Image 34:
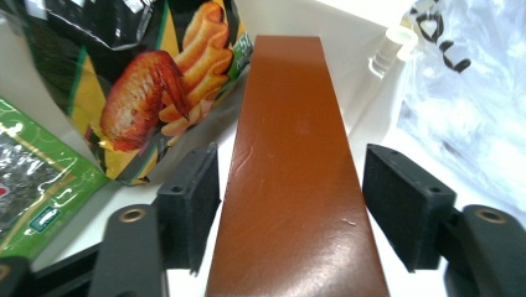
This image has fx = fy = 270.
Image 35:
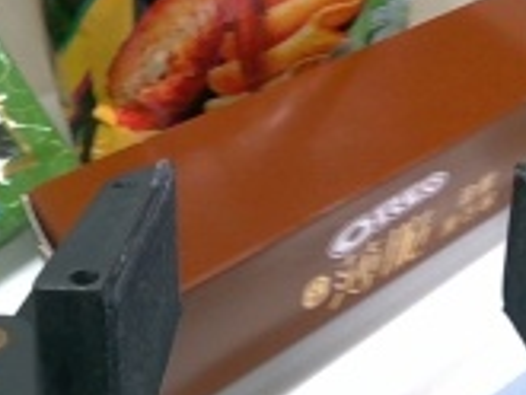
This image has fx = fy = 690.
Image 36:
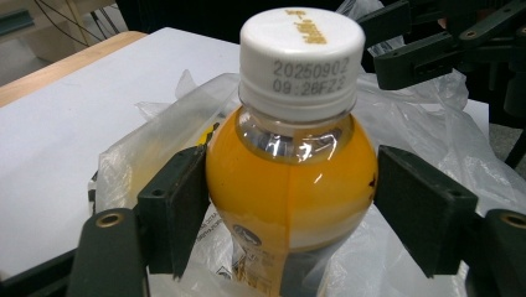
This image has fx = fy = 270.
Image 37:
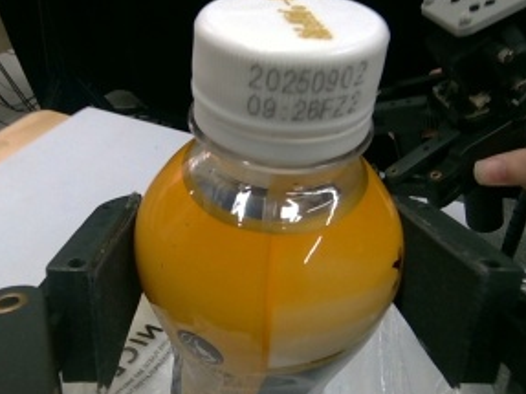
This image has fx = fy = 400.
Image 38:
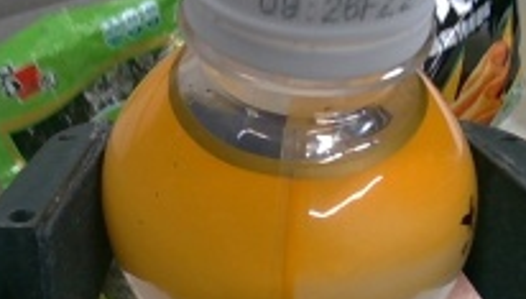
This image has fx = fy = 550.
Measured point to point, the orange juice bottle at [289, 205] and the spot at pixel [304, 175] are 0.4 centimetres apart.
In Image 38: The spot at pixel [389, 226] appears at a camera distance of 7.0 centimetres.
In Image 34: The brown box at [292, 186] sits 8.3 centimetres from the camera.
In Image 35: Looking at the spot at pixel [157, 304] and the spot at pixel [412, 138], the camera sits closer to the spot at pixel [157, 304].
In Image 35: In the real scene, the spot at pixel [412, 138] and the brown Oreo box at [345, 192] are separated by 2.8 centimetres, point to point.
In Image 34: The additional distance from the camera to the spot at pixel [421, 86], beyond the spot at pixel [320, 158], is 11.6 centimetres.
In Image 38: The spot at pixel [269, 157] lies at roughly 6.7 centimetres from the camera.
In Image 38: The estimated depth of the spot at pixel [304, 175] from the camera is 6.7 centimetres.
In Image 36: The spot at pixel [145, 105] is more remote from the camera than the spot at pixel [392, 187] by 22.0 centimetres.
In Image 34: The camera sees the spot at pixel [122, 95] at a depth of 12.7 centimetres.
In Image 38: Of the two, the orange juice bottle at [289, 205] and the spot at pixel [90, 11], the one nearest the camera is the orange juice bottle at [289, 205].
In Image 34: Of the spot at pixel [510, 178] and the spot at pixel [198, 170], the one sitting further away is the spot at pixel [510, 178].
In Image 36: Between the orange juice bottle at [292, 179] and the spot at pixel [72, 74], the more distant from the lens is the spot at pixel [72, 74].
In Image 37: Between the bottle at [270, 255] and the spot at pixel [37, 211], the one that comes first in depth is the bottle at [270, 255].
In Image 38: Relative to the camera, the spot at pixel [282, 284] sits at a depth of 6.8 centimetres.
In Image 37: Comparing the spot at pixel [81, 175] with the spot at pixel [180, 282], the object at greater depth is the spot at pixel [81, 175].
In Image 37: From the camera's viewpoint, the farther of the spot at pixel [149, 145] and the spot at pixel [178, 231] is the spot at pixel [149, 145].
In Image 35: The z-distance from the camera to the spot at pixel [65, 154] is 22.4 centimetres.
